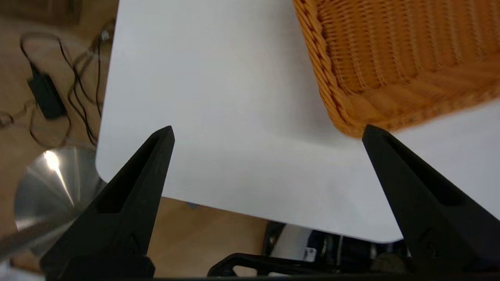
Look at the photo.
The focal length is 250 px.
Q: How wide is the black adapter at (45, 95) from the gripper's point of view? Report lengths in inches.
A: 3.8 inches
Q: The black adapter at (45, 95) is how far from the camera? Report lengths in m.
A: 1.060 metres
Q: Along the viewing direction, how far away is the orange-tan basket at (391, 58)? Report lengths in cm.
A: 30.6 centimetres
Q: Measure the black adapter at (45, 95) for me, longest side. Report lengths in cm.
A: 26.1 centimetres
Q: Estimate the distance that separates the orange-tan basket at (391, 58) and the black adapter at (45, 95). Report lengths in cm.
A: 130.1 centimetres
